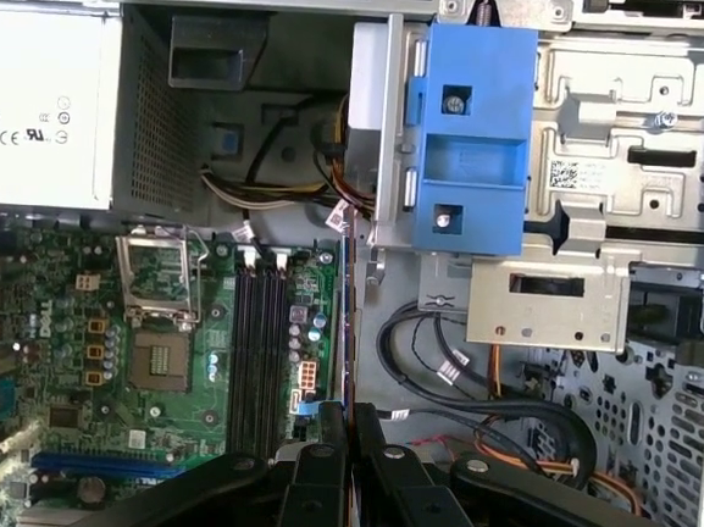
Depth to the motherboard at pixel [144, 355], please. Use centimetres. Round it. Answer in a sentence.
The motherboard at pixel [144, 355] has a depth from the camera of 34 centimetres.
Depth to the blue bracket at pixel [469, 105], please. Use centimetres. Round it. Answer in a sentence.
The blue bracket at pixel [469, 105] has a depth from the camera of 18 centimetres.
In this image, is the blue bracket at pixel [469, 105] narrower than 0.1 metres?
yes
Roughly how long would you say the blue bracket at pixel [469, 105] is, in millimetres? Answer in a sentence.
Measured along its longest side, the blue bracket at pixel [469, 105] is about 81 millimetres.
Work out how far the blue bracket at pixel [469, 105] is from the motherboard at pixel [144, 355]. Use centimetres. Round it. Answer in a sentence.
The motherboard at pixel [144, 355] lies at a distance from the blue bracket at pixel [469, 105] of about 27 centimetres.
